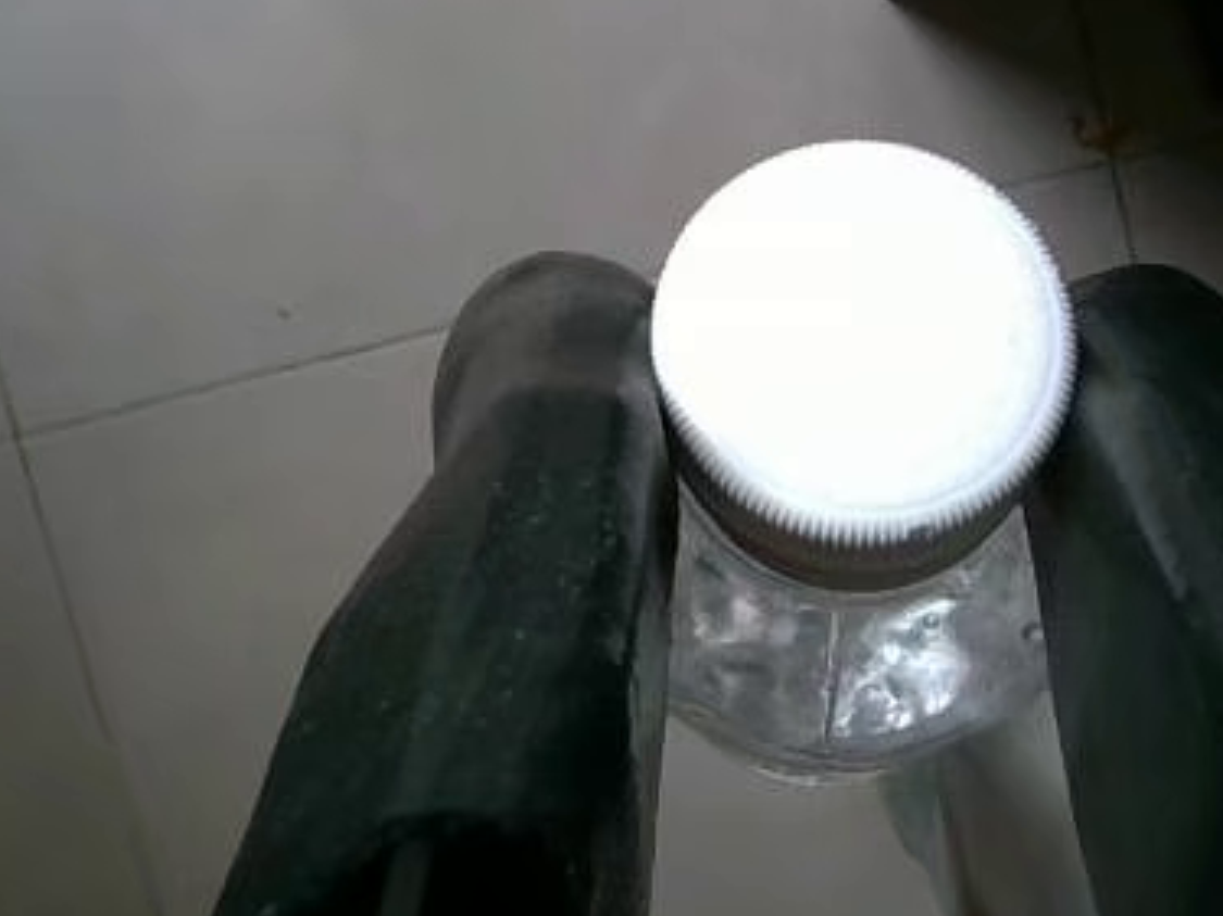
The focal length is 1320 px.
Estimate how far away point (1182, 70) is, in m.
0.61
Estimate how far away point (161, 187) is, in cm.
67.5
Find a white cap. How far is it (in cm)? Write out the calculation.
Position in the image: (859, 308)
Opposite edges: (809, 146), (926, 571)
Apparent size = sqrt((926 - 809)^2 + (571 - 146)^2) = 441 px
Actual size: about 3.0 cm
Distance = focal length * actual size / apparent size = 1320 * 3.0 / 441 = 9.0 cm
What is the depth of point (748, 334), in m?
0.09
